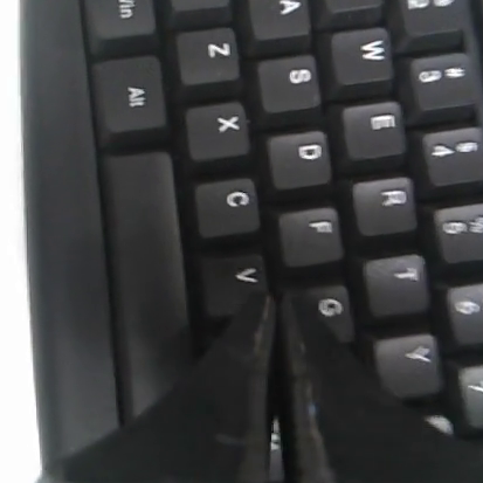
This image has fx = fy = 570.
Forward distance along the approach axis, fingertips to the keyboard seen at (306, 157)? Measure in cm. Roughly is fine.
3
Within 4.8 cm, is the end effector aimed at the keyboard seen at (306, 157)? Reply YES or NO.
YES
